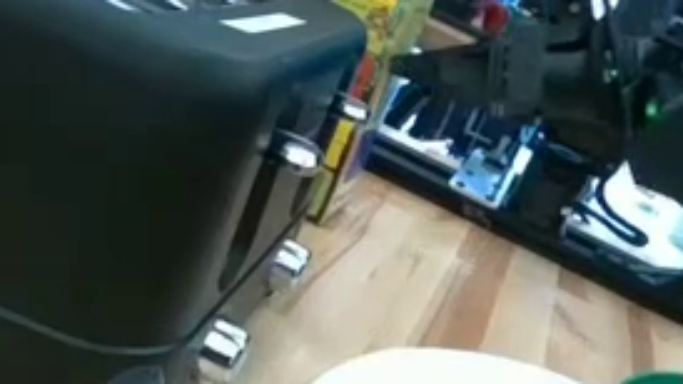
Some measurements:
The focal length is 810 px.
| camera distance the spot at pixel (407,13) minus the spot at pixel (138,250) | 0.295 m |
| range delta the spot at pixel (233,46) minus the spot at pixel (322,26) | -0.111 m |
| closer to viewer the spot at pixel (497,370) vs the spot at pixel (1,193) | the spot at pixel (1,193) |
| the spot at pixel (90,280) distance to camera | 0.255 m |
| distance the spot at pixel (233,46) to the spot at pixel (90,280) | 0.086 m |
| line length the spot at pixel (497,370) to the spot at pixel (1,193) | 0.341 m |
